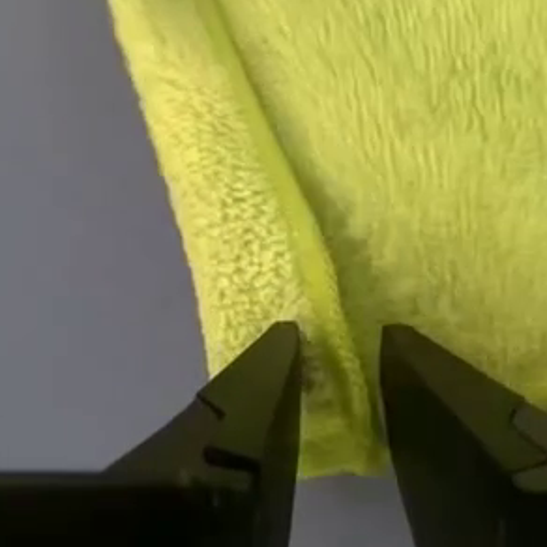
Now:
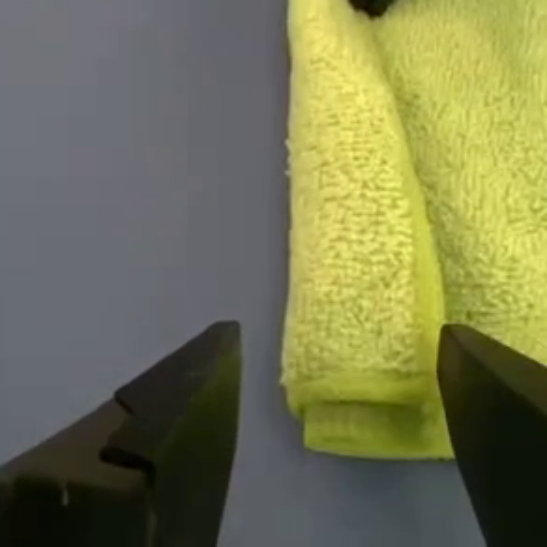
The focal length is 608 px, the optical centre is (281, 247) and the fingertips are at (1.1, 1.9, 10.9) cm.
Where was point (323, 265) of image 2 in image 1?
[212, 310]
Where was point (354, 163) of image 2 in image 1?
[207, 184]
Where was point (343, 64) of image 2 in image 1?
[169, 68]
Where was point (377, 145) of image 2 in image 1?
[224, 150]
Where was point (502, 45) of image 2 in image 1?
out of view
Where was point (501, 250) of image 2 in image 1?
[396, 178]
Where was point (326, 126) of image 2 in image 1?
[172, 149]
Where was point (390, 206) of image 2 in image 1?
[255, 217]
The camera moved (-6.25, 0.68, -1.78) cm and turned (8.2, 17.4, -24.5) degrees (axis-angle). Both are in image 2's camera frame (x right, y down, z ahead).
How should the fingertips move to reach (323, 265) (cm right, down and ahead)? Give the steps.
Same point in image 1: (212, 310)
Lens distortion: small
Corrected for the turn = (212, 310) rotated by (-8.2, -17.4, 24.5) degrees = (-29, 327)
Shift in x = -29 - 323 = -352 px
Pixels from centre = -29 - 281 = -310 px
Depth = (focal length · move right - pixels from centre · move ahead) / shift = (608 · (-6.25) - (-310) · (-1.78)) / (-352) = (-3800 - 551.8) / (-352) = -4351.8 / (-352) = 12.4 cm
Right of the camera = (x - centre x) · depth / focal length = (323 - 281) · 12.4 / 608 = 0.9 cm
Down from the camera = (y - centre y) · depth / focal length = (265 - 247) · 12.4 / 608 = 0.4 cm
From the fingertips = (right, down, depth) - fingertips = (0.9, 0.4, 12.4) - (1.1, 1.9, 10.9) = (-0.2, -1.5, 1.5) cm
Between the fingers? no
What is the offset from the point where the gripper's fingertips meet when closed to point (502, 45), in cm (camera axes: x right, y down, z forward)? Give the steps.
Same point in image 1: out of view, so can't triangulate
Estimated depth ≈ 17.5 cm
Right of the camera = (x - centre x) · depth / focal length = (502 - 281) · 17.5 / 608 = 6.4 cm
Down from the camera = (y - centre y) · depth / focal length = (45 - 247) · 17.5 / 608 = -5.8 cm
From the fingertips = (right, down, depth) - fingertips = (6.4, -5.8, 17.5) - (1.1, 1.9, 10.9) = (5.3, -7.7, 6.6) cm
Between the fingers? no
